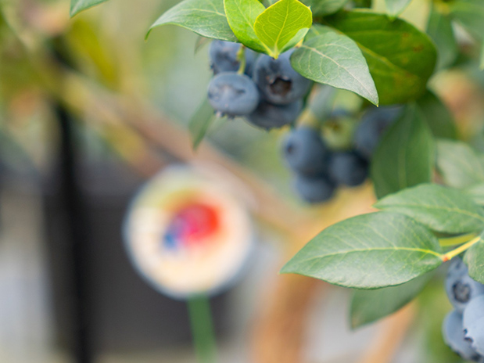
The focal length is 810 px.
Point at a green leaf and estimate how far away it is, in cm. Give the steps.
Position in the image: (368, 252)
Edge pixels: (281, 269), (439, 246)
Apparent size = √((439 − 281)² + (269 − 246)²) = 160 px
Real size ≈ 3.8 cm
Depth = focal length × real size ÷ apparent size = 810 × 3.8 ÷ 160 = 19.2 cm
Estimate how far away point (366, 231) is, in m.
0.195
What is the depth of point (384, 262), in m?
0.190
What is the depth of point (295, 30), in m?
0.187
